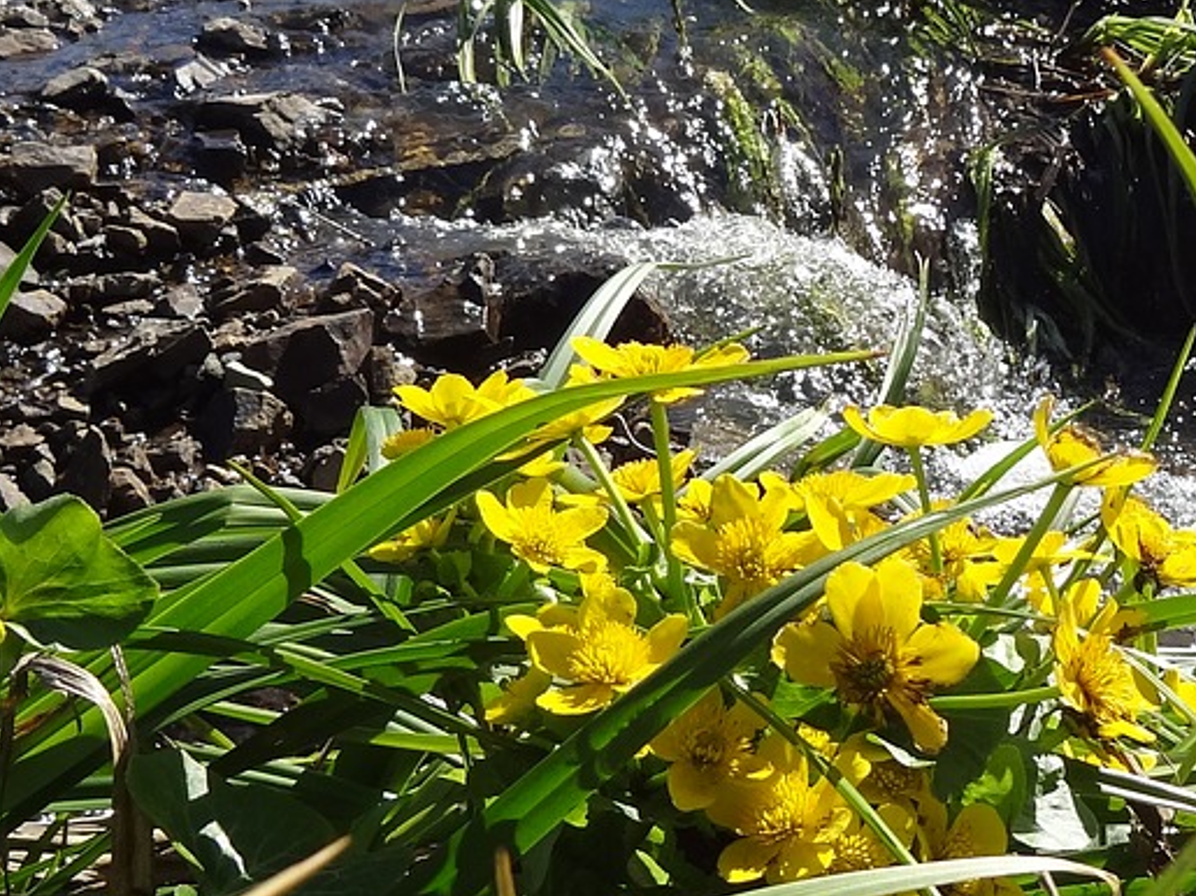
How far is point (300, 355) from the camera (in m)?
1.02
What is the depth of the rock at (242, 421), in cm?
98.6
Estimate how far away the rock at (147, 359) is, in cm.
102.6
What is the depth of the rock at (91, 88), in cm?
277.8
